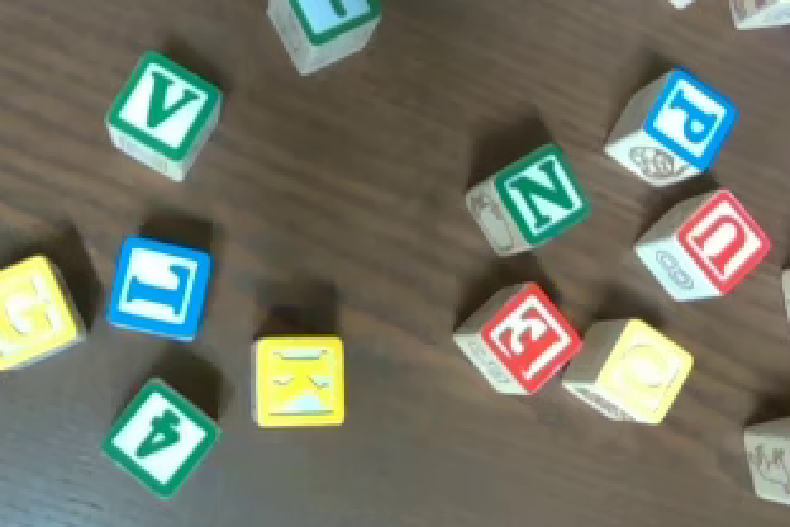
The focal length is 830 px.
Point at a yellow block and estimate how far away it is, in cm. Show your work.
Pixel: (297, 361)
Endpoints: (254, 383), (342, 380)
Apparent size = √((342 - 254)² + (383 - 380)²) = 88 px
True size ≈ 3.0 cm
Depth = focal length · true size / apparent size = 830 · 3.0 / 88 = 28.3 cm
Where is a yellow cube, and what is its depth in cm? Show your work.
Pixel: (21, 310)
Endpoints: (3, 269), (42, 359)
Apparent size = √((42 - 3)² + (359 - 269)²) = 98 px
True size ≈ 3.3 cm
Depth = focal length · true size / apparent size = 830 · 3.3 / 98 = 27.9 cm
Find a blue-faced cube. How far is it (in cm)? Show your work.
Pixel: (667, 138)
Endpoints: (629, 102), (713, 158)
Apparent size = √((713 - 629)² + (158 - 102)²) = 101 px
True size ≈ 3.9 cm
Depth = focal length · true size / apparent size = 830 · 3.9 / 101 = 32.0 cm
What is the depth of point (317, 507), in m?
0.311
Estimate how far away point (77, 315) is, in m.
0.286
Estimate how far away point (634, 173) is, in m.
0.336
